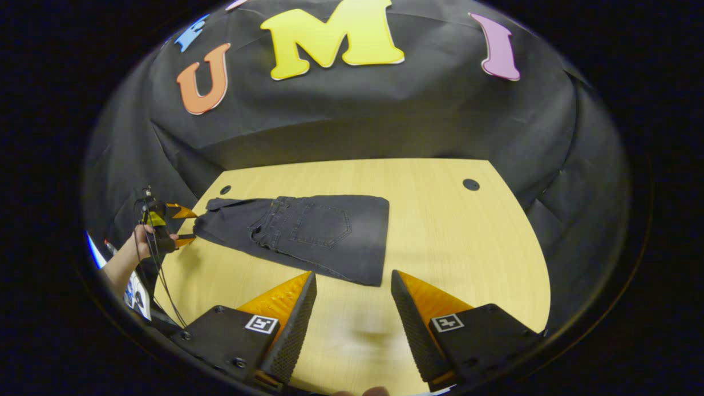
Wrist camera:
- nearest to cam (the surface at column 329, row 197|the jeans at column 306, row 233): The jeans at column 306, row 233
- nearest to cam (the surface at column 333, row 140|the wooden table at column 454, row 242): The wooden table at column 454, row 242
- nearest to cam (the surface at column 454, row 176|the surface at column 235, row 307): The surface at column 235, row 307
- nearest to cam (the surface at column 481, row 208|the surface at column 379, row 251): The surface at column 379, row 251
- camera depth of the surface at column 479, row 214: 374 mm
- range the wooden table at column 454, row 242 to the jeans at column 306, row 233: 315 mm
